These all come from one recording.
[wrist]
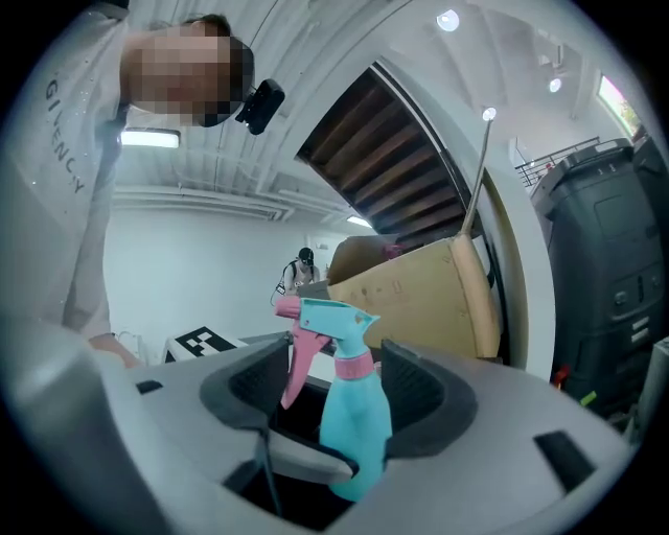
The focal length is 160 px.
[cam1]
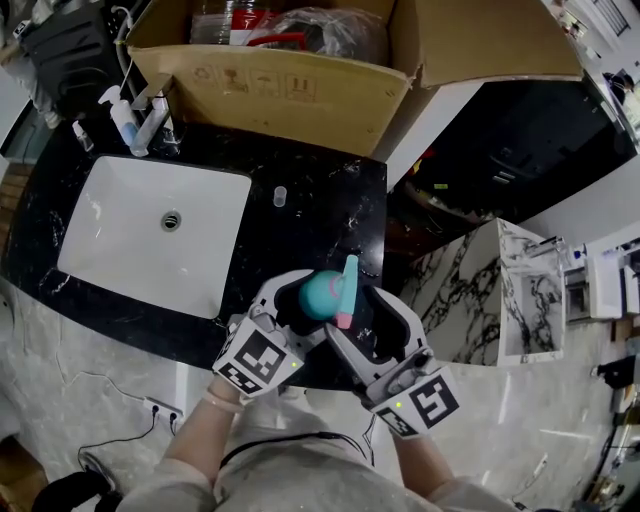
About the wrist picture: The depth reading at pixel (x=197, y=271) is 1.86 m.
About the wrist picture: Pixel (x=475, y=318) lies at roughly 0.26 m from the camera.
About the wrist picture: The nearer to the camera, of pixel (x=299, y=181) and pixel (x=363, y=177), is pixel (x=363, y=177).
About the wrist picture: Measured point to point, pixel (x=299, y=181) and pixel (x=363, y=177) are 1.04 m apart.
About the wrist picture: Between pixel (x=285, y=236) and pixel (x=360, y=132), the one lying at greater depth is pixel (x=285, y=236).
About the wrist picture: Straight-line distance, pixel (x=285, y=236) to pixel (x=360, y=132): 2.09 m.
